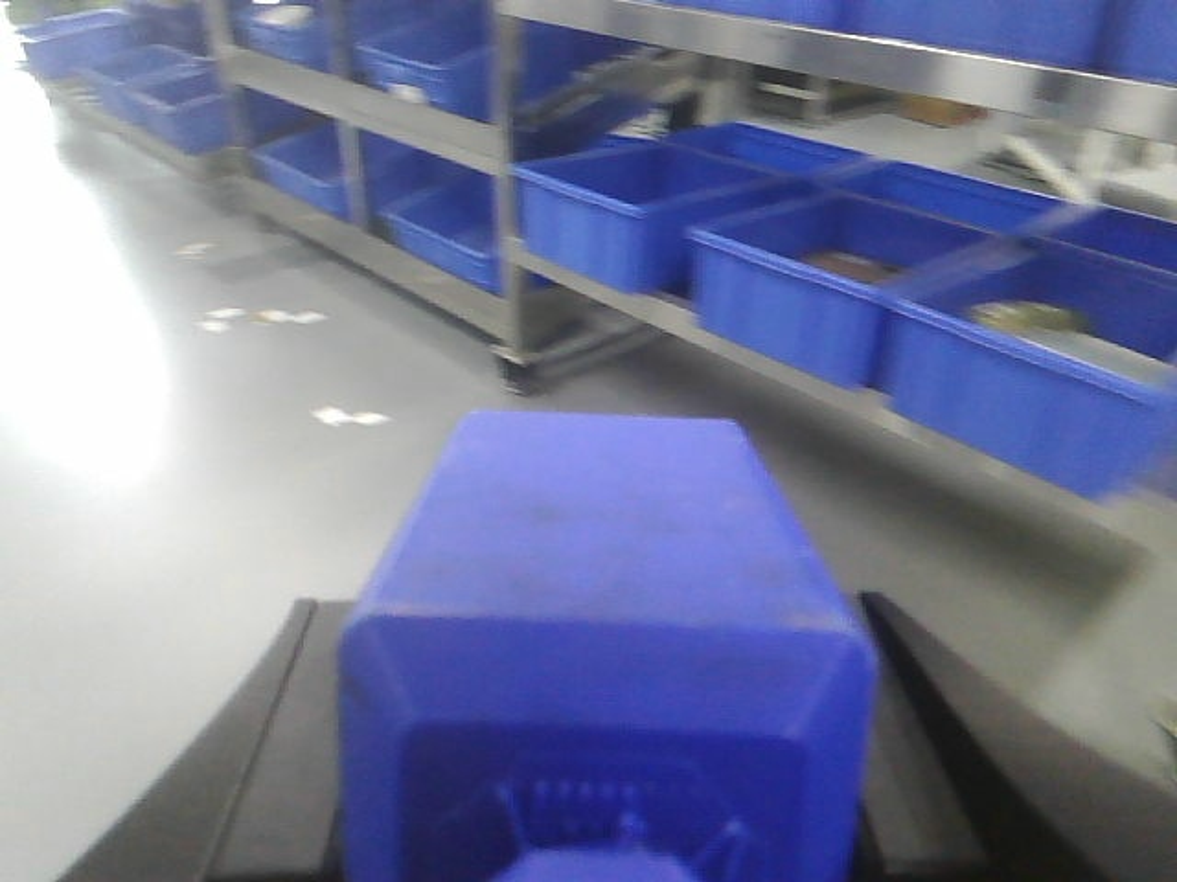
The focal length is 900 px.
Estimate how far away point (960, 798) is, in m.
0.08
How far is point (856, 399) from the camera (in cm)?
141.3
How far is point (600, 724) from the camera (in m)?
0.07
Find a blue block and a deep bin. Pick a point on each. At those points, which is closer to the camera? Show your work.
Blue block: pixel (607, 653), depth ~ 7.8 cm
Deep bin: pixel (806, 316), depth ~ 141.9 cm
Depths: 7.8 < 141.9
Closer to the camera: blue block
